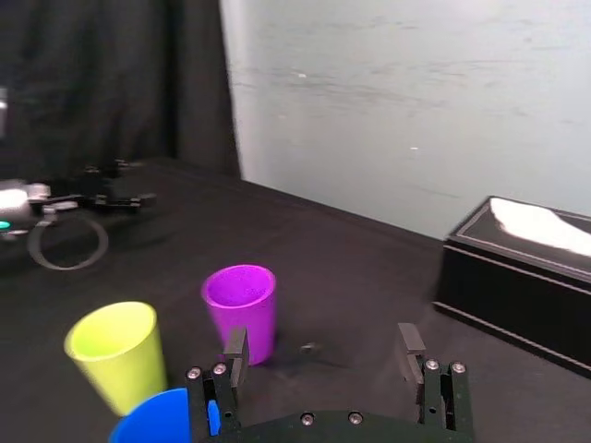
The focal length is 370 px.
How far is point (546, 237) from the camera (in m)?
0.336
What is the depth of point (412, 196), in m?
0.823
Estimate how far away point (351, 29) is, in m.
0.767
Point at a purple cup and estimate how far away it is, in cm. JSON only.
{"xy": [242, 309], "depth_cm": 30.4}
